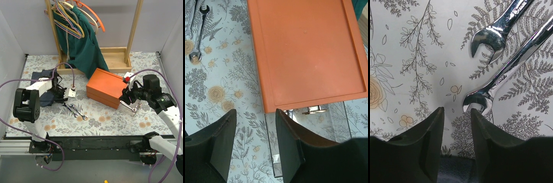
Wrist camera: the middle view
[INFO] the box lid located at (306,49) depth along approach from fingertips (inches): 4.4
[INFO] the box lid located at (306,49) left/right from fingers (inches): 3.0 to the right
